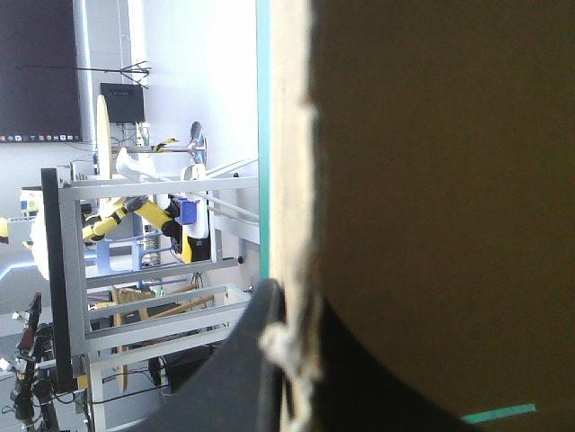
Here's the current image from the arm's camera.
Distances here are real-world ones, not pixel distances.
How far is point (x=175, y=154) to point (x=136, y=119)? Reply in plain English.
Point (x=175, y=154) and point (x=136, y=119) sit about 1.04 m from each other.

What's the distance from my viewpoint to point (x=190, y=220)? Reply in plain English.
In this image, the depth of point (x=190, y=220) is roughly 3.25 m.

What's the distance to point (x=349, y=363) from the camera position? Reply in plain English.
Point (x=349, y=363) sits 0.08 m from the camera.

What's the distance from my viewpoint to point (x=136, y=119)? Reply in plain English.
As far as I can tell, point (x=136, y=119) is 4.63 m from the camera.

